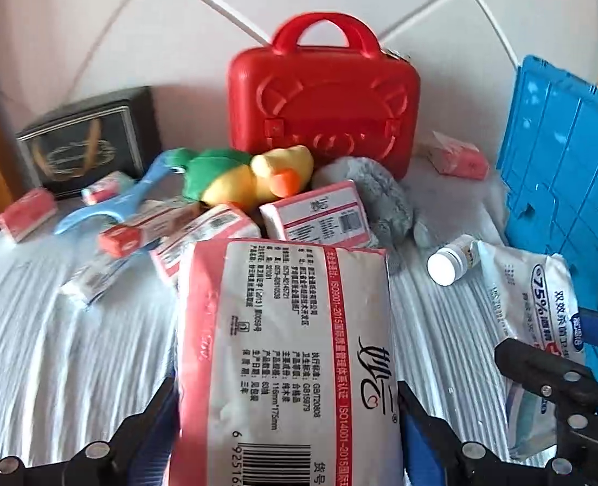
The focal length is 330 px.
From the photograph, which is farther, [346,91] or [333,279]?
[346,91]

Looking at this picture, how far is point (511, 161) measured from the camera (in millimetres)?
411

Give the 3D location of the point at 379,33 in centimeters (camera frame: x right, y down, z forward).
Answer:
(16.1, -42.3, 55.6)

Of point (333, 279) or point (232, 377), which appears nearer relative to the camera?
point (232, 377)

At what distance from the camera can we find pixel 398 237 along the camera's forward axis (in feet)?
1.455

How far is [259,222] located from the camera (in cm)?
41.4

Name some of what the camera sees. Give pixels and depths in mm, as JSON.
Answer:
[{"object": "duck toy", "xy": [251, 176], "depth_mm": 430}, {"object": "large pink-and-white tissue pack", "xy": [284, 391], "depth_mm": 86}, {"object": "dark box", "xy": [89, 146], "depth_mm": 511}, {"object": "red toy suitcase", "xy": [322, 97], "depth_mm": 452}, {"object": "grey plush", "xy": [381, 200], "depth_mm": 426}]

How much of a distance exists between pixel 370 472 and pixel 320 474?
1.5cm

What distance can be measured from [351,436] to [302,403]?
0.017m

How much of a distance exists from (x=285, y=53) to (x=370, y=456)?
18.89 inches

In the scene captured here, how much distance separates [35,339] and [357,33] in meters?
0.626

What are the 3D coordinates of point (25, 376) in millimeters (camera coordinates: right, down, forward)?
(-333, 147, 279)

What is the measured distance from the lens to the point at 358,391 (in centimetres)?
8.9

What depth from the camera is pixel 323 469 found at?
0.244 feet

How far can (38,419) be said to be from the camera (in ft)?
0.791

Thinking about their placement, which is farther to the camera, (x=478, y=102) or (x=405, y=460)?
(x=478, y=102)

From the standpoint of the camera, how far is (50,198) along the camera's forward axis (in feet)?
1.690

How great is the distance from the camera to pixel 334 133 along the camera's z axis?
1.605ft
